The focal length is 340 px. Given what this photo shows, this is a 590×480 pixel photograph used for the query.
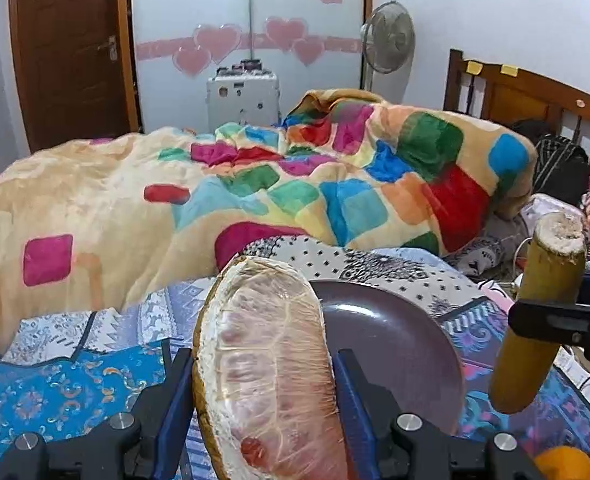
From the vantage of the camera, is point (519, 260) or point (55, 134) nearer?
point (519, 260)

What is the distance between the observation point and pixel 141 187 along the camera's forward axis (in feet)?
1.84

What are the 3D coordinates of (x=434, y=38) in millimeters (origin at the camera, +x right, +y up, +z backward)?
(769, 1099, -1467)

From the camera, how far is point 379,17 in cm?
140.8

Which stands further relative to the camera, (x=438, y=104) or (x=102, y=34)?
(x=102, y=34)

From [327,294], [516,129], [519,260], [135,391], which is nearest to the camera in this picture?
[135,391]

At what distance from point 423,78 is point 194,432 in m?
1.96

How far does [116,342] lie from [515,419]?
412mm

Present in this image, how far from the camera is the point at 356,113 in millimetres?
843

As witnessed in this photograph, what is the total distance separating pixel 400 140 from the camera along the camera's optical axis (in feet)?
2.38

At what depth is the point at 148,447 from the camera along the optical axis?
62 millimetres

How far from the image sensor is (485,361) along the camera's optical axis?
244 millimetres

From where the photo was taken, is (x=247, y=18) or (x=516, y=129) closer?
(x=516, y=129)

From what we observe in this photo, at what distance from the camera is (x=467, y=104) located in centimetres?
140.1

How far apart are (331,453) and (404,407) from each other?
14.3cm

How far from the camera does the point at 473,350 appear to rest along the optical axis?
25.6cm

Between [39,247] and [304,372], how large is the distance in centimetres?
49.5

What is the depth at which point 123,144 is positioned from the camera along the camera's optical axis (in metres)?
0.79

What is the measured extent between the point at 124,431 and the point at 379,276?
0.33m

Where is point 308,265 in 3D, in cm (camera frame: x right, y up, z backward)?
(1.7, -3.1, -41.2)

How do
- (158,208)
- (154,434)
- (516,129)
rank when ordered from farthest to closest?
(516,129)
(158,208)
(154,434)

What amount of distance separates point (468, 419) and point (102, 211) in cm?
55.5

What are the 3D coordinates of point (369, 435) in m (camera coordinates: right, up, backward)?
(0.019, -0.047, -0.070)
